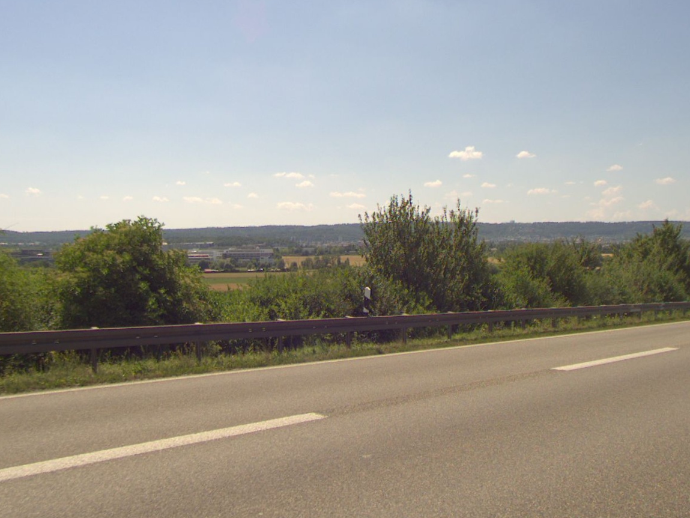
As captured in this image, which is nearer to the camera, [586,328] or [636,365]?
[636,365]

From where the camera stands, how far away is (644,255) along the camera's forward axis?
42831mm

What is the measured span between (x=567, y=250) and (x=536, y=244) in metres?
1.72

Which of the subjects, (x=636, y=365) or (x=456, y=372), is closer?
(x=456, y=372)

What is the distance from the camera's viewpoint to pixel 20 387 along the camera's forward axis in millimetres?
7890

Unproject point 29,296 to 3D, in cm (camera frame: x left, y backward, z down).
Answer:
(666, -1206, 76)

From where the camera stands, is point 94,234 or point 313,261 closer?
point 94,234

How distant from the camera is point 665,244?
139 ft

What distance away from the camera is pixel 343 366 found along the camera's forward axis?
1062 centimetres

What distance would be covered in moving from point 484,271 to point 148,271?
15.8 meters

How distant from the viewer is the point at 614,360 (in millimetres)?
11995

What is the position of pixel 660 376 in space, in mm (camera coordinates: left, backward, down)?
(-5063, -9992, 1832)

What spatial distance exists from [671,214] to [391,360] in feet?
132

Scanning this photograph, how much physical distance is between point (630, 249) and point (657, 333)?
86.1 feet

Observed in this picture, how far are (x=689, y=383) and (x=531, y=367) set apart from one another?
239 cm

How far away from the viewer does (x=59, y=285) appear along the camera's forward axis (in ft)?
37.7

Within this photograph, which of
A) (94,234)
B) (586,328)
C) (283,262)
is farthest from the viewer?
(586,328)

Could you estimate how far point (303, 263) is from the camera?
729 inches

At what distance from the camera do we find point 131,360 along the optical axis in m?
10.6

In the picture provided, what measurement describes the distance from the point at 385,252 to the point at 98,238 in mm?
10965

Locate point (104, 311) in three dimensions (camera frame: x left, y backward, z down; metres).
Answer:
(5.08, -12.18, 1.06)

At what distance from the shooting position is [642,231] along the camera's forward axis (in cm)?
4482

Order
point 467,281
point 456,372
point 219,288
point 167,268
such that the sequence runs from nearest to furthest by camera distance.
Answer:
point 456,372, point 167,268, point 219,288, point 467,281
